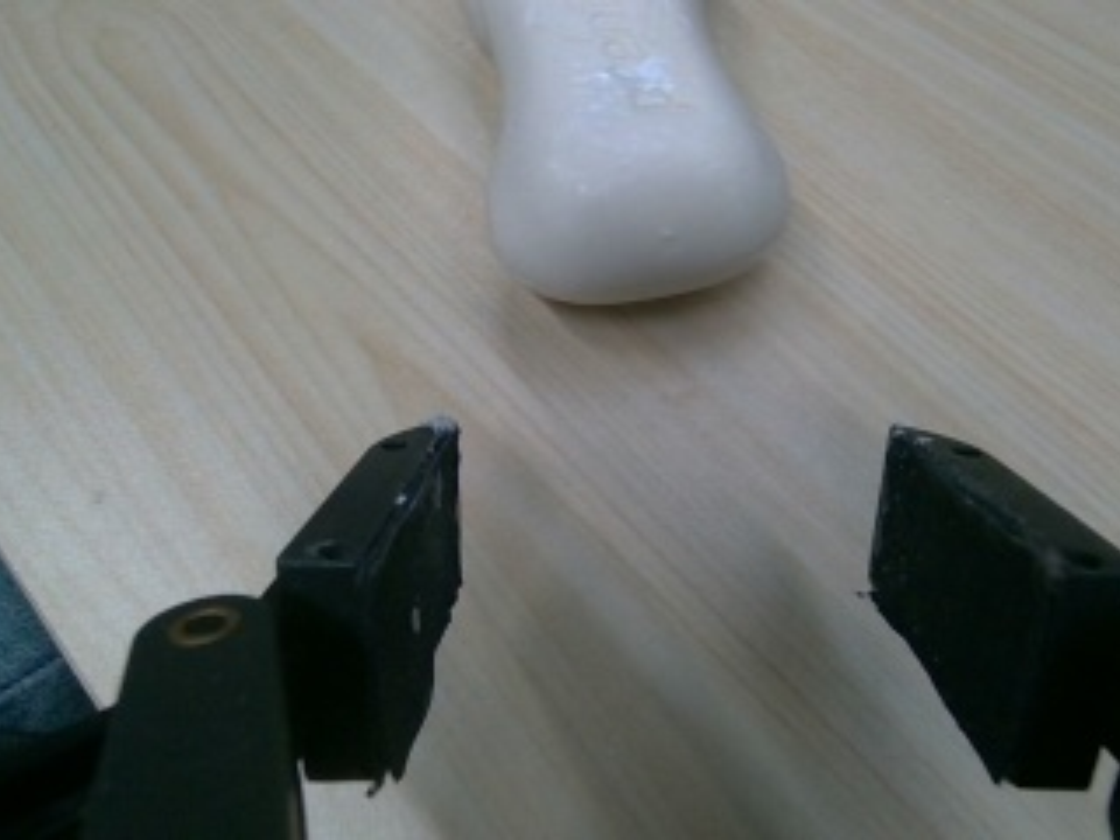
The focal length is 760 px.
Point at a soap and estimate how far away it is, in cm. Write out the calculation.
Location: (624, 148)
Edges: (494, 158), (762, 129)
Span in pixels = √((762 − 494)² + (158 − 129)²) = 270 px
Real span ≈ 4.4 cm
Depth = focal length × real span / span in pixels = 760 × 4.4 / 270 = 12.4 cm
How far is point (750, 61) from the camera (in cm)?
16.2
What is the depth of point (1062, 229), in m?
0.14
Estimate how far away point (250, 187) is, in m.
0.15
